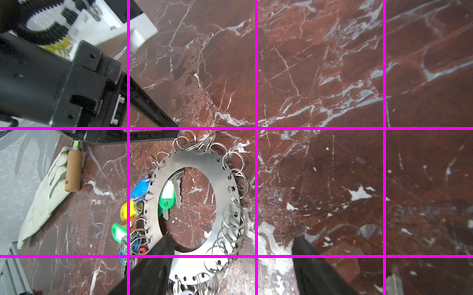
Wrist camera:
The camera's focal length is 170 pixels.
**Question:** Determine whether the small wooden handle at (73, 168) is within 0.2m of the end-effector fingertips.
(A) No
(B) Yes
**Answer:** (A) No

